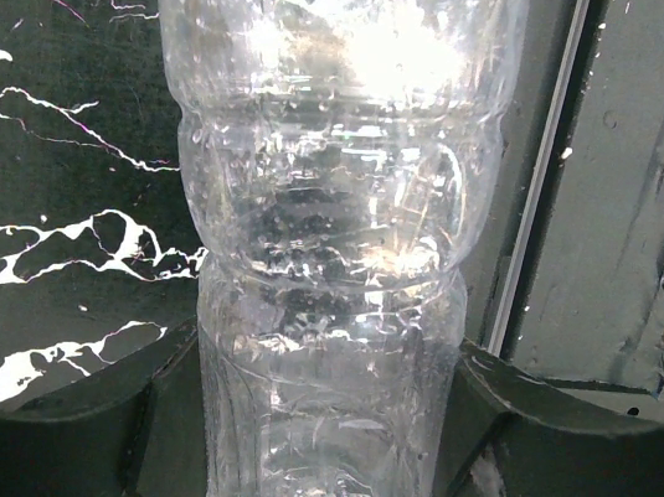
[INFO] the surface at (x=21, y=366) depth from viewpoint: 20.2cm
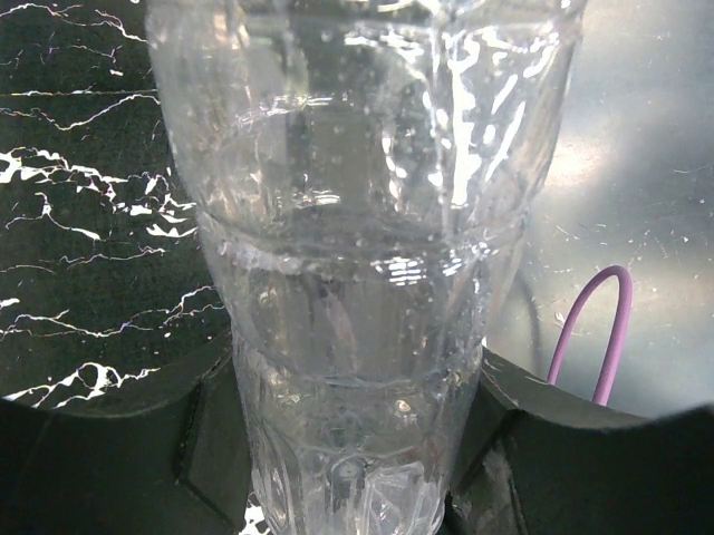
[INFO] the surface at (x=536, y=255) depth from viewpoint: 38.3cm
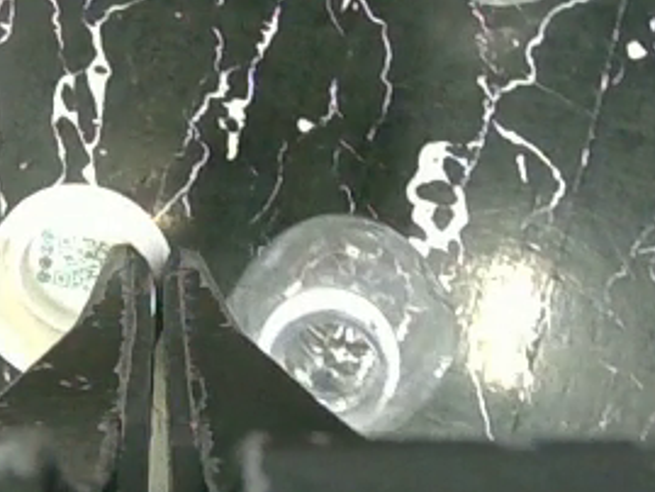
[INFO] the surface at (x=541, y=361) depth from viewpoint: 40.9cm
